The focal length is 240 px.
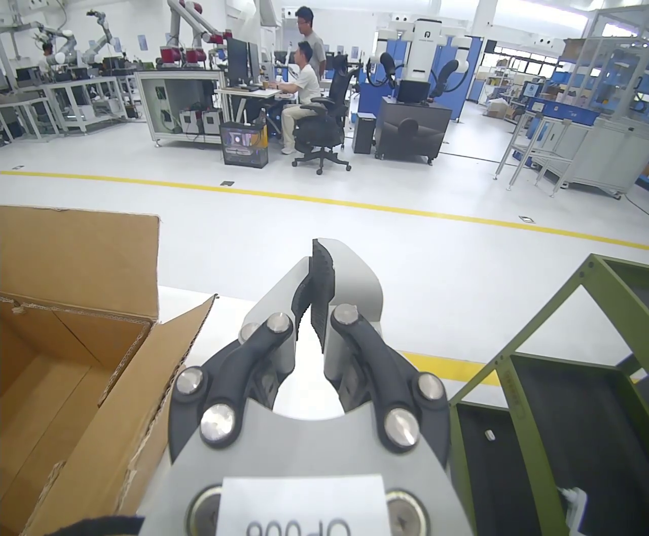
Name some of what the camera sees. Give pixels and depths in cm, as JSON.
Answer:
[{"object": "olive-green metal rack", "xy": [557, 406], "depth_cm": 52.9}]

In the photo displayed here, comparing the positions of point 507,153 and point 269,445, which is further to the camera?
point 507,153

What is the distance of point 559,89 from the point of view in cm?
340.2

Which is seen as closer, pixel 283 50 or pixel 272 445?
pixel 272 445

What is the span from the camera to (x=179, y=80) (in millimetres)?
2779

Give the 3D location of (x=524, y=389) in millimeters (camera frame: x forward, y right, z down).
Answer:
(531, 484, 300)

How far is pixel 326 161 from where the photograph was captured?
2.928m

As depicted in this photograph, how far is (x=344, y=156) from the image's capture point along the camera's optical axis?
10.267 feet

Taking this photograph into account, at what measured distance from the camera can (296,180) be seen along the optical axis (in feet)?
8.079

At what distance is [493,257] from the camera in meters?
1.701

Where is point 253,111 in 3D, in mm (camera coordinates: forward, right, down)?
(2791, -740, -1740)

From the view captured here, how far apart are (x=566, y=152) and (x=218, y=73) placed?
418.6cm

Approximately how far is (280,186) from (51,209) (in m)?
2.204

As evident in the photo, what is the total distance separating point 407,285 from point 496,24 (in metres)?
6.288

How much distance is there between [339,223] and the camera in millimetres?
1917

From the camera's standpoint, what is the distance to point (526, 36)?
421.1cm

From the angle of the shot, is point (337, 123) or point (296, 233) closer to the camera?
point (296, 233)

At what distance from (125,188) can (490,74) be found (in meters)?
7.255
